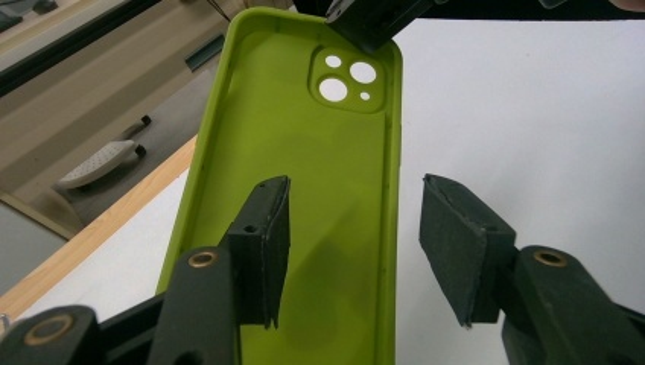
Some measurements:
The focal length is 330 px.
Question: From this vantage point, how far off is the spot at pixel 38,292? Measure in cm. A rough figure will do. Number only.
Answer: 39

Question: What's the depth to the spot at pixel 133,289? Measure in cm. A rough figure will do. Number only.
Answer: 32

Question: The spot at pixel 612,126 — depth? Measure in cm. A rough figure will do. Number only.
Answer: 27

Question: Determine whether the spot at pixel 326,198 is positioned at a distance of less than 8 cm from the camera.
Answer: no

Question: What's the z-distance of the spot at pixel 318,196 from the camera? Measure in cm. A rough figure will do. Number only.
Answer: 13

